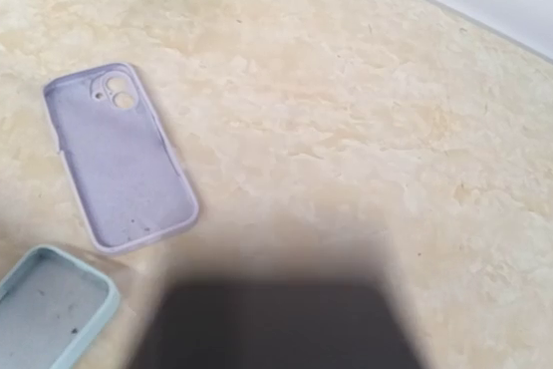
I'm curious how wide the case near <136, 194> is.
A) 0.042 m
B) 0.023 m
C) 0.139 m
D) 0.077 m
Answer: D) 0.077 m
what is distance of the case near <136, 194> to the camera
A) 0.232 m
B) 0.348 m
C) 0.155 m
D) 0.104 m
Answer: B) 0.348 m
